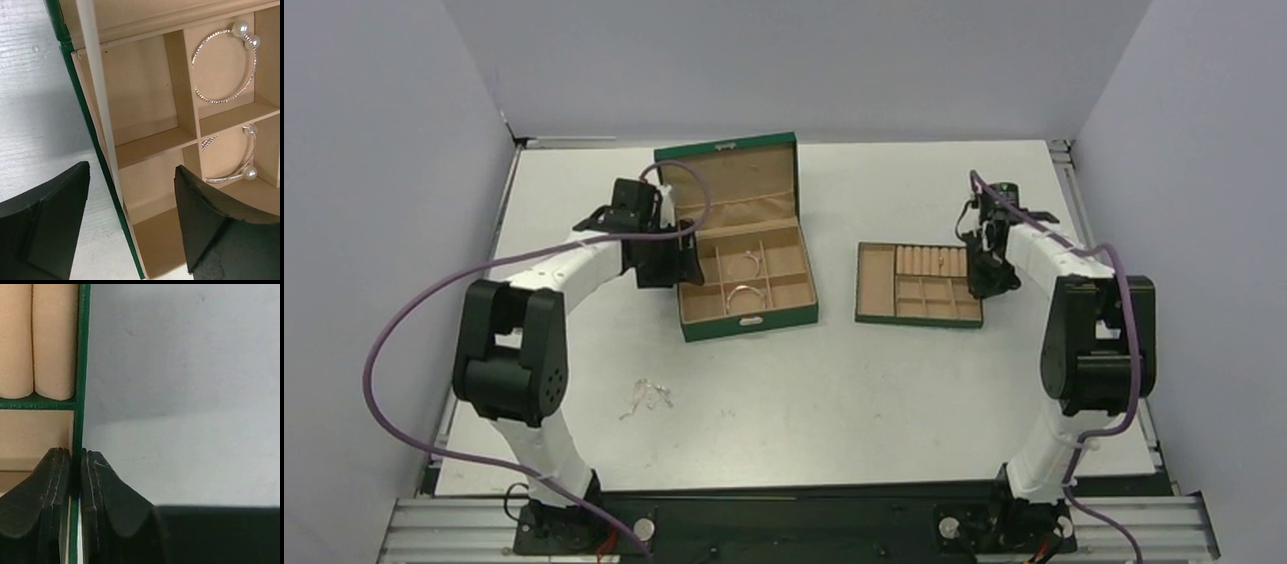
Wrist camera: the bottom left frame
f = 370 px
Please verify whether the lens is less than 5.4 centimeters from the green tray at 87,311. no
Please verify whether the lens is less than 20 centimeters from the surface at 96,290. yes
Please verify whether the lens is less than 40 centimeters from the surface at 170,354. yes
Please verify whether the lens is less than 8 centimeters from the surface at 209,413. no
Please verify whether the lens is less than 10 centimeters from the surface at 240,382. no
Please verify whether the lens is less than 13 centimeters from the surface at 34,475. yes
